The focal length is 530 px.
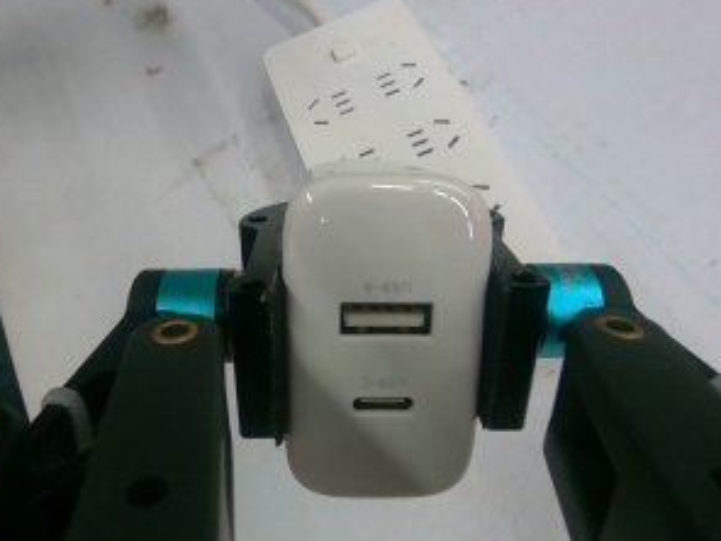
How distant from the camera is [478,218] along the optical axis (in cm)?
8.8

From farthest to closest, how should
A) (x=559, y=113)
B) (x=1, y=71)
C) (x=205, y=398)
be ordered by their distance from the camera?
(x=1, y=71), (x=559, y=113), (x=205, y=398)

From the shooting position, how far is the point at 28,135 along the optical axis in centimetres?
34.5

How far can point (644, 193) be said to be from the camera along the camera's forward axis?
26.0cm

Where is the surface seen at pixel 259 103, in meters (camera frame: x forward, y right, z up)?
(0.323, -0.063, 0.103)

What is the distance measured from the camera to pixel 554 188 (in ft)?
0.881

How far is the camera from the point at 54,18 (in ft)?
1.295

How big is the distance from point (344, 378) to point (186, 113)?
0.939 feet

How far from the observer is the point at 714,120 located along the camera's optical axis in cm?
27.1

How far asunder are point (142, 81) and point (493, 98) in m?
0.228

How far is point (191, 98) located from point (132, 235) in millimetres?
101

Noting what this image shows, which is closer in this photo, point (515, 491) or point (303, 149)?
point (515, 491)

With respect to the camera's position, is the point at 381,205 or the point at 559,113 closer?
the point at 381,205

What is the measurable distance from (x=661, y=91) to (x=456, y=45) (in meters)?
0.112

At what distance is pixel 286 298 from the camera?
0.090 meters

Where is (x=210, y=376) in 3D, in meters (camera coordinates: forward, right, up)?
(0.066, -0.019, -0.014)

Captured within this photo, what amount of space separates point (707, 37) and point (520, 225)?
6.60 inches

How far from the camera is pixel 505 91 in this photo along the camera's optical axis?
0.299 m

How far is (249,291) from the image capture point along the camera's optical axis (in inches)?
3.33

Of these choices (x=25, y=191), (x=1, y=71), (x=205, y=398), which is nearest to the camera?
(x=205, y=398)

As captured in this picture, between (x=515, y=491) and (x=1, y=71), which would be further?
(x=1, y=71)

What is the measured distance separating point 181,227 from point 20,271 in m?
0.102

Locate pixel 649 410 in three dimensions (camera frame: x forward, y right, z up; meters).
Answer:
(0.063, 0.033, -0.016)
